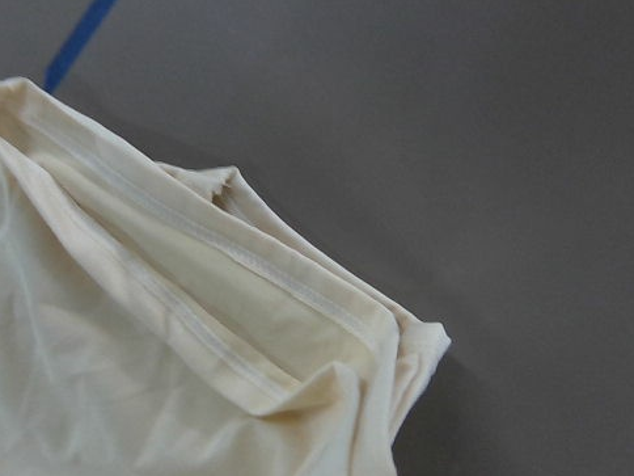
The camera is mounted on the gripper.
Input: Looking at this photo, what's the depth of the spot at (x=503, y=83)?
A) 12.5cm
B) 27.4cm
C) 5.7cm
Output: B
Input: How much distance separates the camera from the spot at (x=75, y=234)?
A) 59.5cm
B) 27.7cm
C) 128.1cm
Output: B
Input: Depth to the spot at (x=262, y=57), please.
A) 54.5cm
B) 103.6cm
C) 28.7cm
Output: C
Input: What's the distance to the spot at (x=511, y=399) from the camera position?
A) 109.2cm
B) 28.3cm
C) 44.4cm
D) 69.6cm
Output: B
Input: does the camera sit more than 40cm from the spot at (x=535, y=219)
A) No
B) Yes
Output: A
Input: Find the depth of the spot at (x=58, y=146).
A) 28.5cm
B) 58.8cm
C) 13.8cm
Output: A
